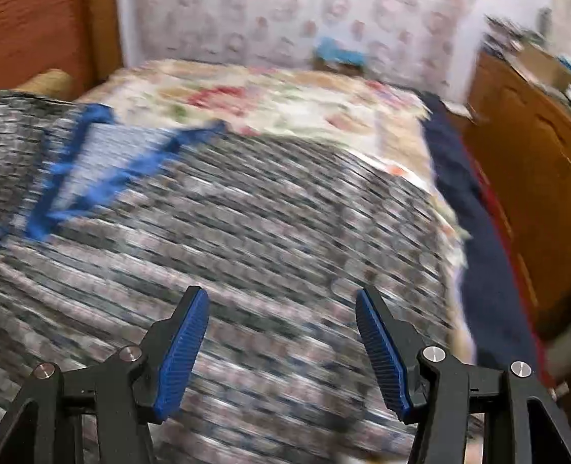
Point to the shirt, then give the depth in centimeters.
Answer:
[233, 253], 23.4 centimeters

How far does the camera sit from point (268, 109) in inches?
40.31

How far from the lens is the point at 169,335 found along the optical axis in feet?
0.28

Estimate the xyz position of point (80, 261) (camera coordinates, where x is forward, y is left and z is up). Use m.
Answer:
(0.218, 0.166, -0.026)

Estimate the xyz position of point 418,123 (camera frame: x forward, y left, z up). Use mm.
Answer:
(1059, -496, 399)

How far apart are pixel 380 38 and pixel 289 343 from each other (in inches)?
81.65

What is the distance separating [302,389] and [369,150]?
2.655 ft

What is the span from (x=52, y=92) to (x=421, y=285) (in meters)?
0.56

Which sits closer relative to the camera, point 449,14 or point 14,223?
point 14,223

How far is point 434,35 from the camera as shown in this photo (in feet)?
5.12

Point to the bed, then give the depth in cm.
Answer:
[284,106], 105.3 cm

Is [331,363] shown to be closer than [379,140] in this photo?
Yes

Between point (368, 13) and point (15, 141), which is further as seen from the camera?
point (368, 13)

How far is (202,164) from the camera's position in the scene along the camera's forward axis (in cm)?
30.6

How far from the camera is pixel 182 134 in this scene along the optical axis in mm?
346

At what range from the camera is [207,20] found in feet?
5.86

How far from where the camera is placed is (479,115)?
162.5cm

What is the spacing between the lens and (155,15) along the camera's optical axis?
5.870 feet

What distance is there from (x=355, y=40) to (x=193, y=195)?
6.462ft
